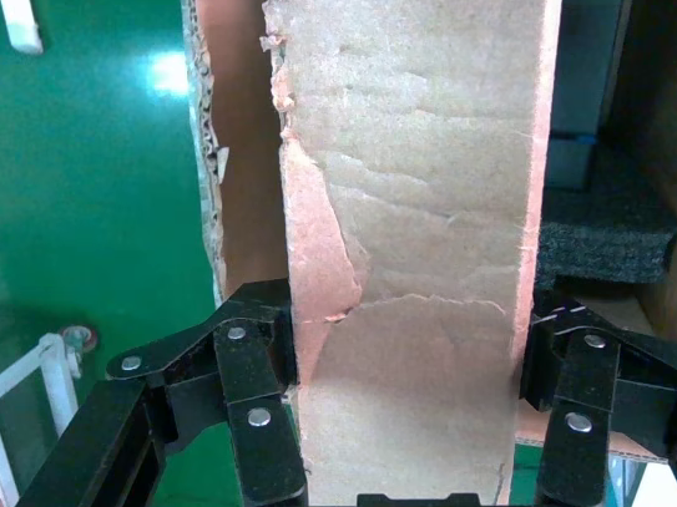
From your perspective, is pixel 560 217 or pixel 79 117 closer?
pixel 560 217

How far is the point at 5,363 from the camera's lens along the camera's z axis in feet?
6.073

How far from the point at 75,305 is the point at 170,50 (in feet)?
2.828

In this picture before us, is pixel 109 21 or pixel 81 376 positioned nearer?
pixel 109 21

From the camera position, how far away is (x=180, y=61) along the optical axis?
1.202 meters

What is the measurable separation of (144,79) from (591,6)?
3.506ft

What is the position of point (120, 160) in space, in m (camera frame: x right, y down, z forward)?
(-0.545, -0.234, 1.360)

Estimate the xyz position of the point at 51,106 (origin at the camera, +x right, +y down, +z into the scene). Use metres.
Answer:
(-0.705, -0.362, 1.335)

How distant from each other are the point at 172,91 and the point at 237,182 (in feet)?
3.498

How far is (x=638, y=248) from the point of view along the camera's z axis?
0.370 m

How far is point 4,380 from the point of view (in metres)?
1.311

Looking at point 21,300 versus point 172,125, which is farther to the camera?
point 21,300

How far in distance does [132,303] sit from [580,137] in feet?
4.623

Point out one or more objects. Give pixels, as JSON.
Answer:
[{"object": "small cardboard box", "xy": [415, 232]}]

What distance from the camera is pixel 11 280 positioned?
1.655 metres

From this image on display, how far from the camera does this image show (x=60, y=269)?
1.585m

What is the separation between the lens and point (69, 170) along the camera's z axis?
1.411m

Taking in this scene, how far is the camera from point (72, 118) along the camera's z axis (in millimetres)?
1338
